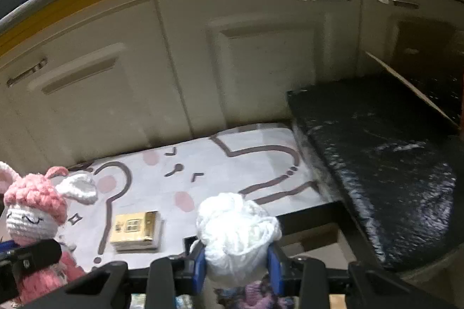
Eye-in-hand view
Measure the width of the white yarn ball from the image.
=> ~3.9cm
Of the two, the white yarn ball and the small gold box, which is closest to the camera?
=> The white yarn ball
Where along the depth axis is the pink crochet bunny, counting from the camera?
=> ~14.5cm
